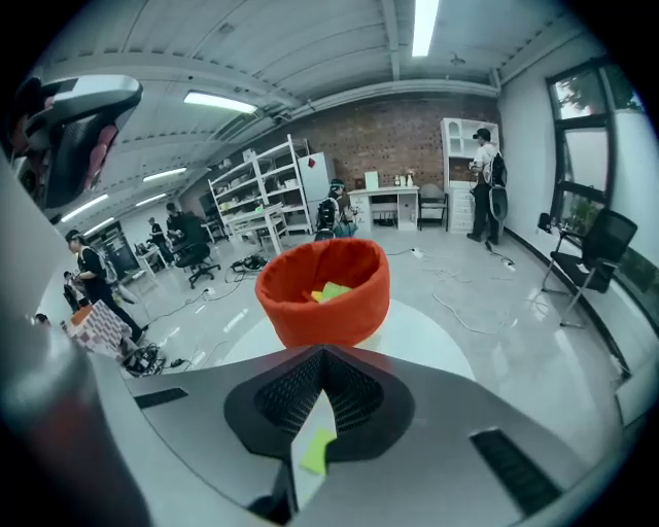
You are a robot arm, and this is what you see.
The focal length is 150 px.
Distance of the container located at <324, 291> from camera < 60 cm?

Yes

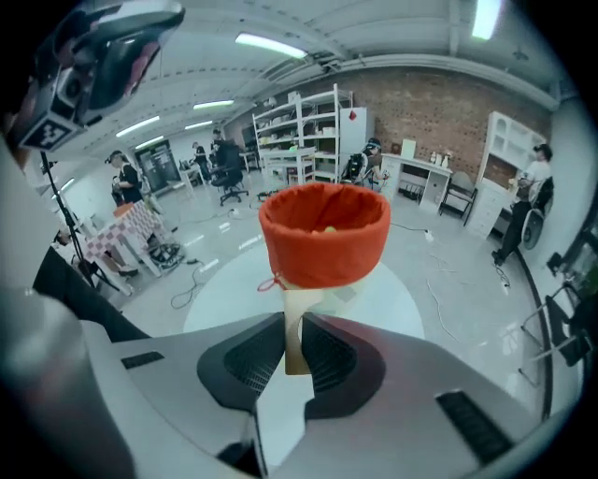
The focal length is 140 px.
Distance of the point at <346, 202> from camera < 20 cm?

No

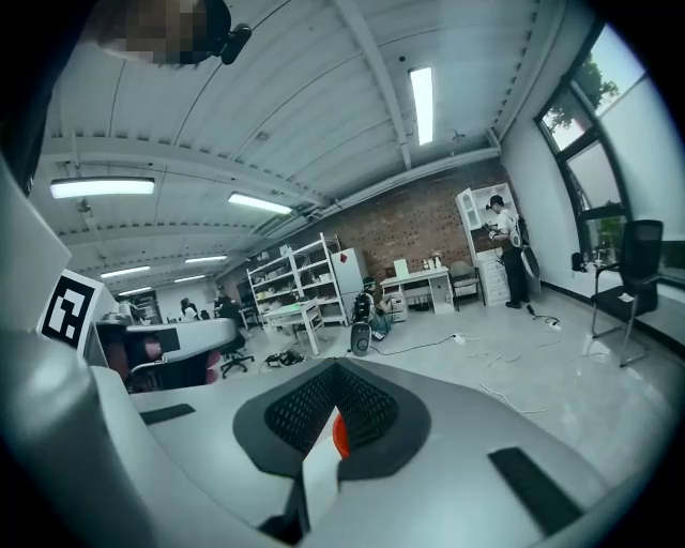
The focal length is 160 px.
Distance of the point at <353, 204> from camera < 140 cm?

No

